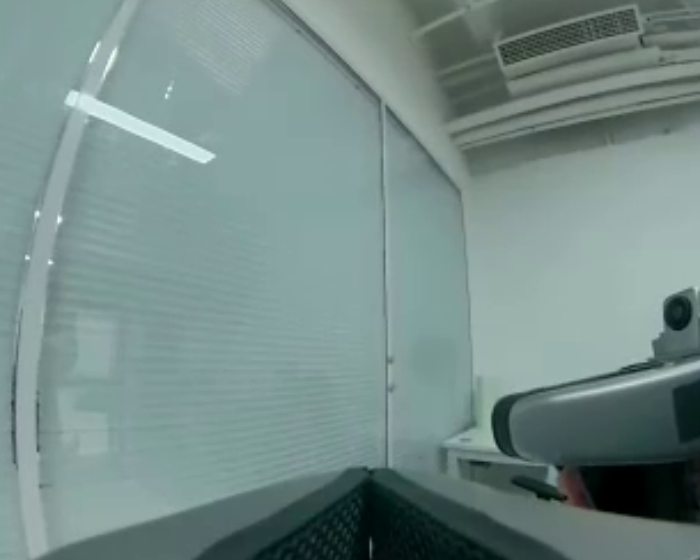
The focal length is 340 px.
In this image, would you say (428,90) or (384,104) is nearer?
(384,104)

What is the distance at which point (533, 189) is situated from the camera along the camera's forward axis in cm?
216.9

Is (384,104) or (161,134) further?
(384,104)

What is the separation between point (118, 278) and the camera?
571mm

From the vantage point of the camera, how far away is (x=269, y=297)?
33.67 inches

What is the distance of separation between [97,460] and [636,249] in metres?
2.56

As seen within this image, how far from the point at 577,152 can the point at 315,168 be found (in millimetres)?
2032

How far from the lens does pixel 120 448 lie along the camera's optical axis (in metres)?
0.52

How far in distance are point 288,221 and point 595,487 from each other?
908 mm

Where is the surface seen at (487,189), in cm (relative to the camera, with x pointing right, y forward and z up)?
(97.3, 233.4, 65.4)

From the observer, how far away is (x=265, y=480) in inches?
29.53

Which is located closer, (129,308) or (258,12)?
(129,308)

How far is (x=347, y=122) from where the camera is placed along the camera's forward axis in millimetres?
1248

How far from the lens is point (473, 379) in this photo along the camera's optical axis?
6.571 ft

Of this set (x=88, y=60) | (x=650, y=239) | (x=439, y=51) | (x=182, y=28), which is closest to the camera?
(x=88, y=60)

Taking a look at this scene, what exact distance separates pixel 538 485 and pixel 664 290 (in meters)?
1.40

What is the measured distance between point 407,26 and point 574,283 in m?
1.91

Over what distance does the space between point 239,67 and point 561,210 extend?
2.05m

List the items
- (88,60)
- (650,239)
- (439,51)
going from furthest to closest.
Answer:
1. (439,51)
2. (650,239)
3. (88,60)

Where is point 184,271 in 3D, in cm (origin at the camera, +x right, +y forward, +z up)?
(-34.3, 68.4, 1.9)

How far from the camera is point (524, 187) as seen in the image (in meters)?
2.21

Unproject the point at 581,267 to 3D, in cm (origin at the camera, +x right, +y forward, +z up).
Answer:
(141.3, 188.1, 9.3)

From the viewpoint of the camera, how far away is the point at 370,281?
48.23 inches
